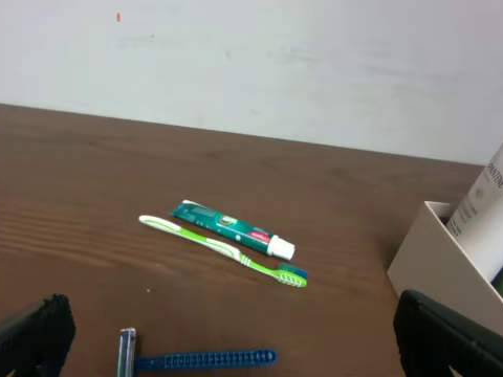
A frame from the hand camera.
What is the fingertip distance to the green-white toothbrush at (289, 275)? Report lengths in millimetres.
About 241 millimetres.
The green toothpaste tube at (240, 231) is on the left or the right of the end effector?
Right.
